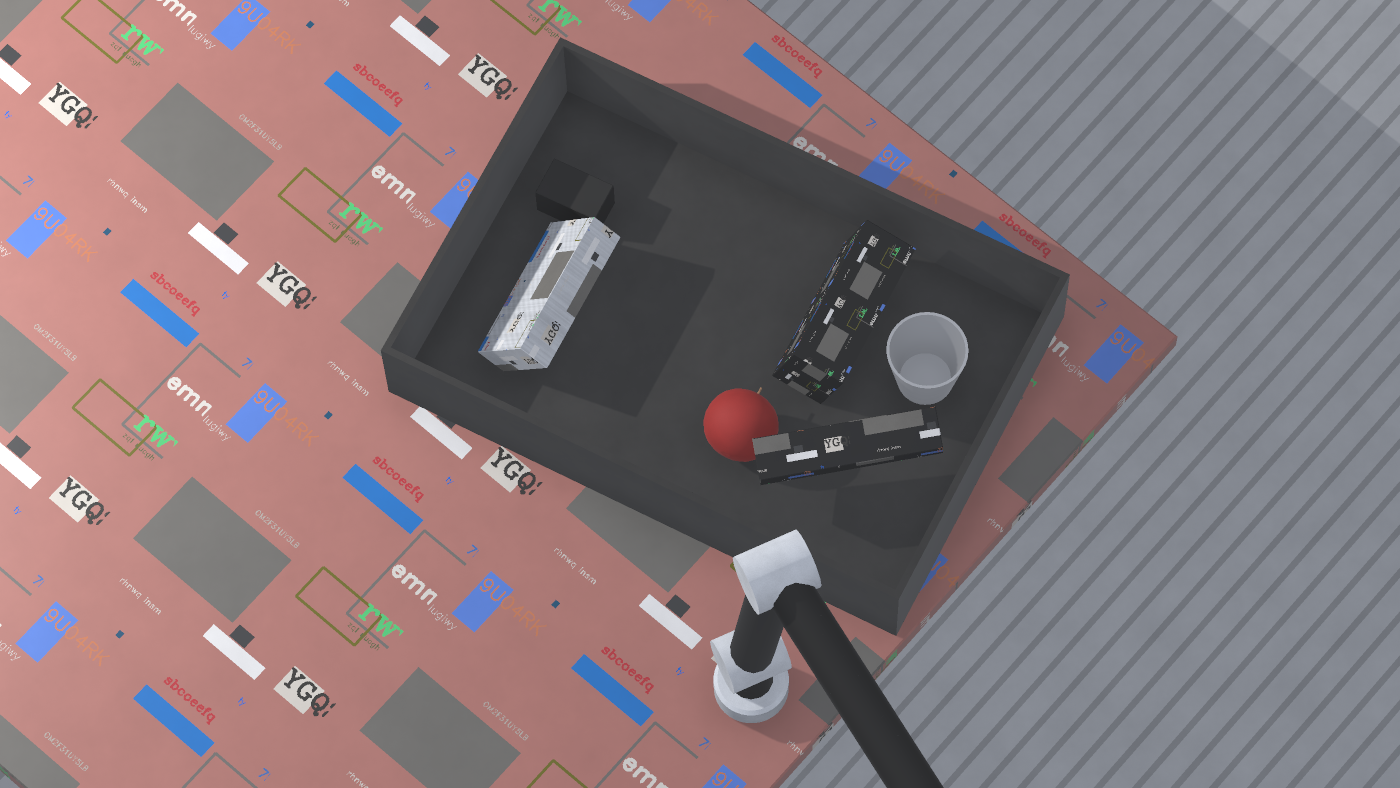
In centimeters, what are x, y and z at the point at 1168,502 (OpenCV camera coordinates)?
(55.1, 12.8, 616.3)

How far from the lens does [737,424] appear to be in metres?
5.446

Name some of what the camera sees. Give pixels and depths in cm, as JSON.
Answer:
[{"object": "box", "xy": [549, 294], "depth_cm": 547.9}]

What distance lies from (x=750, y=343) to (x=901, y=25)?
0.936m

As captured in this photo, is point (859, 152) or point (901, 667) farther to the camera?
point (901, 667)

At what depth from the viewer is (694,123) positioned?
18.274 feet

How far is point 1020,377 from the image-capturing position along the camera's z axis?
17.892 ft

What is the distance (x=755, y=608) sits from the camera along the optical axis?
4.899 m

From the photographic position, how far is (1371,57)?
6362mm

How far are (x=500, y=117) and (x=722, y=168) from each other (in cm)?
24.8

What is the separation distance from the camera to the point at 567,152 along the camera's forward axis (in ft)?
18.505

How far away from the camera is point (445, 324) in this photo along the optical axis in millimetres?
5572

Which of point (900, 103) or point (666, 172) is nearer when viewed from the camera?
point (666, 172)

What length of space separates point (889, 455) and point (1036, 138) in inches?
40.08

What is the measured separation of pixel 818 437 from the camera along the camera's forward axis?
213.09 inches

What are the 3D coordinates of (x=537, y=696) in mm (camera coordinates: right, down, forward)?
(-168, 313, 5427)

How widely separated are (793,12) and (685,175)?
809 mm

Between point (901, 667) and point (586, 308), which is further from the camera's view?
point (901, 667)
